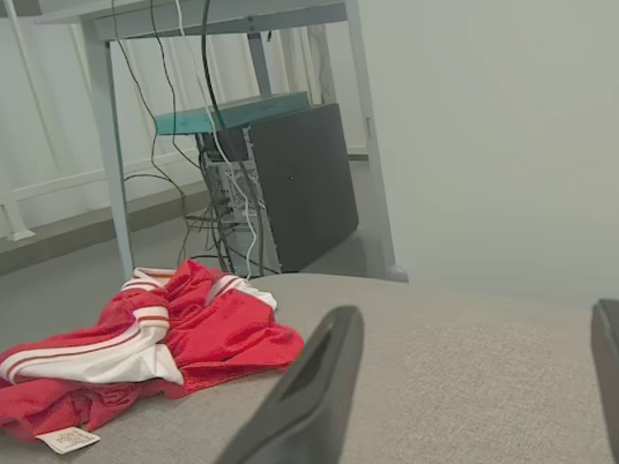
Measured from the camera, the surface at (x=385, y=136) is 0.961m away.
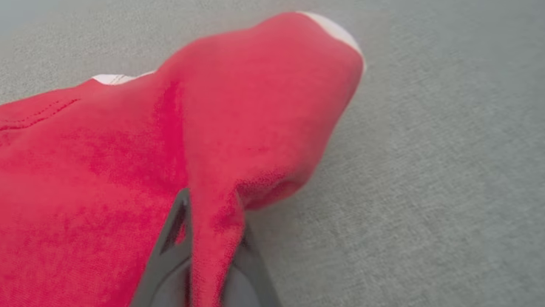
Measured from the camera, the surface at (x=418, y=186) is 0.155m away.
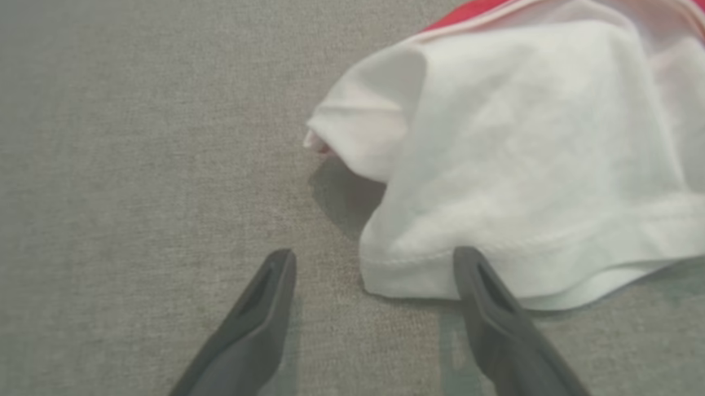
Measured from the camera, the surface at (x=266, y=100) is 0.169m away.
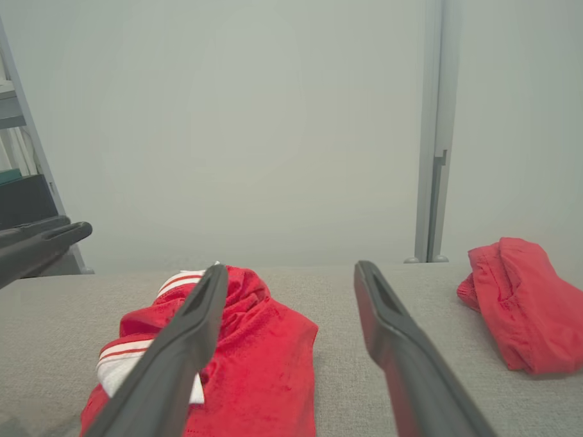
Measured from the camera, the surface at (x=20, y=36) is 0.759m away.
